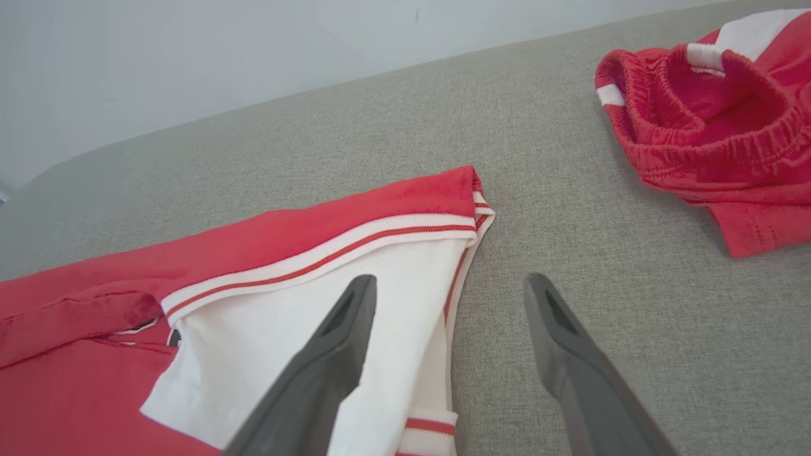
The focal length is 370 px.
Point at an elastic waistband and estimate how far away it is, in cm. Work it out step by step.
Position in the image: (734, 117)
Opposite edges: (609, 115), (806, 115)
Size in pixels = 806 − 609 = 197 px
True size ≈ 9.2 cm
Depth = focal length × true size / size in pixels = 370 × 9.2 / 197 = 17.3 cm
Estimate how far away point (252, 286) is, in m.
0.184
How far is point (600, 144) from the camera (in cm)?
22.9
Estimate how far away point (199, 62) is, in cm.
55.3
